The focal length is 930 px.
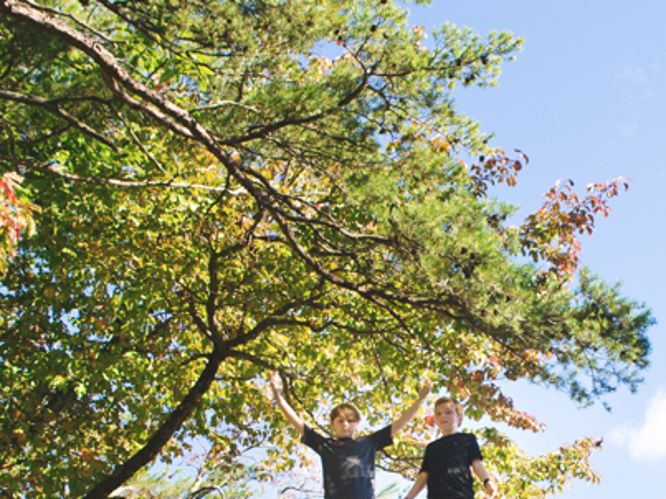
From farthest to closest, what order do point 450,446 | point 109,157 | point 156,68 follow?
point 109,157, point 156,68, point 450,446

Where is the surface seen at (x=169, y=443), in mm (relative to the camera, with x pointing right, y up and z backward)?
(-1730, -2165, -10726)

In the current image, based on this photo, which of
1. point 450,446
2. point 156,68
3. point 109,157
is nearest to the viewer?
point 450,446

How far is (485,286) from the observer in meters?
6.62

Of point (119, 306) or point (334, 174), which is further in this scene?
point (119, 306)

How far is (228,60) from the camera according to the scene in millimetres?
7511

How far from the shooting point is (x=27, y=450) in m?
10.4

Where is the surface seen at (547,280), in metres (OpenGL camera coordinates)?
(1.61, -0.22, -6.88)

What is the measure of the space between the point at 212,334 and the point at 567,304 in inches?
157

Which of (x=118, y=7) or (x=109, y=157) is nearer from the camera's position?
(x=118, y=7)

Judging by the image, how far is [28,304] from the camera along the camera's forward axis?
34.7ft

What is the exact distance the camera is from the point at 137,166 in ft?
34.6

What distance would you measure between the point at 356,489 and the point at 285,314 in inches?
118

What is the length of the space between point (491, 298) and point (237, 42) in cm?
263

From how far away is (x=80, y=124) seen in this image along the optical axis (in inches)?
330

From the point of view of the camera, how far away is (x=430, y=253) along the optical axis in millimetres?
6717

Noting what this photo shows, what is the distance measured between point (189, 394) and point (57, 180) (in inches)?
94.1

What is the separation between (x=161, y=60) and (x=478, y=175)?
128 inches

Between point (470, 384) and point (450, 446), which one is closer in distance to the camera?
point (450, 446)

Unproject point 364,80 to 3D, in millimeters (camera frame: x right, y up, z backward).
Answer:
(269, 1185, -6984)

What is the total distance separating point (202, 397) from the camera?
10.3 m

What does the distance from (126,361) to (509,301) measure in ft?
16.4

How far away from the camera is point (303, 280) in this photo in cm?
989
